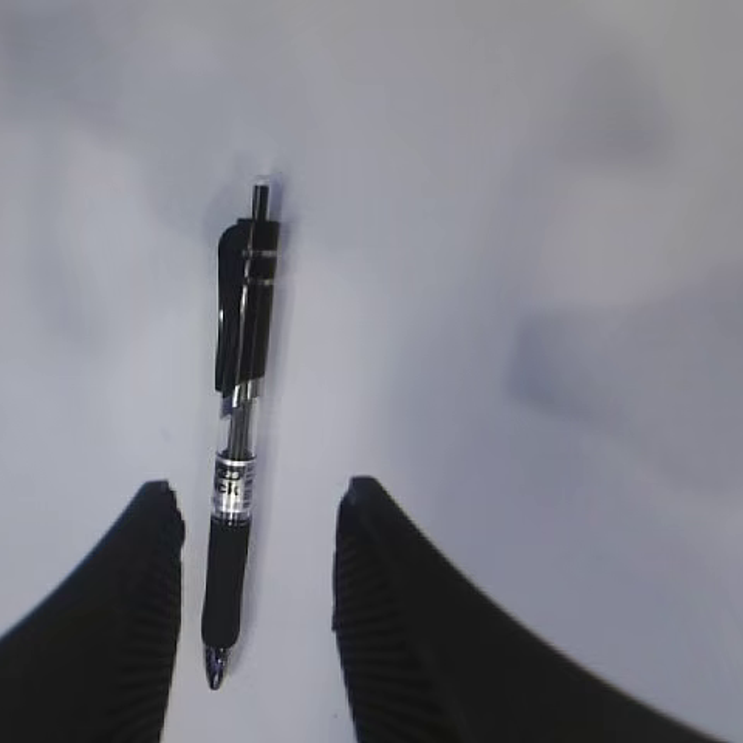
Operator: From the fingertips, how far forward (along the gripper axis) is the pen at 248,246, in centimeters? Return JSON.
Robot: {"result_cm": 9.1}
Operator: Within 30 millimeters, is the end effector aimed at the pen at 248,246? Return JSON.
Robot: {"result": true}
